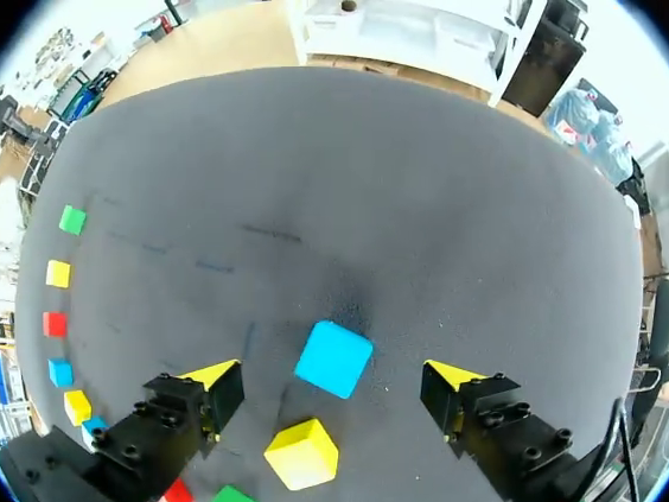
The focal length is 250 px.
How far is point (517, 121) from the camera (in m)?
0.162
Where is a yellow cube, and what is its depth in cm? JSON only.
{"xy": [303, 453], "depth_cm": 10.6}
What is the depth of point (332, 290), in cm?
15.1
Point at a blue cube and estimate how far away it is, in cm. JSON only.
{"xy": [335, 358], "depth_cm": 11.5}
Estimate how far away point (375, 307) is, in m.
0.147
